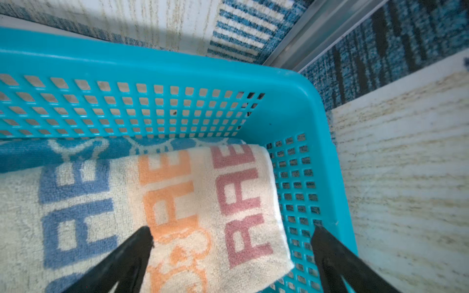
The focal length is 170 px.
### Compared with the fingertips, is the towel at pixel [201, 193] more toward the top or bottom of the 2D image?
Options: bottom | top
top

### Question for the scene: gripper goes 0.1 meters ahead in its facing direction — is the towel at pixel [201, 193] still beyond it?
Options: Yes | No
No

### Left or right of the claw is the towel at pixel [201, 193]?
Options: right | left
left

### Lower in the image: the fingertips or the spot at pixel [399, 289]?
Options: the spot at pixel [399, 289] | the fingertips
the spot at pixel [399, 289]

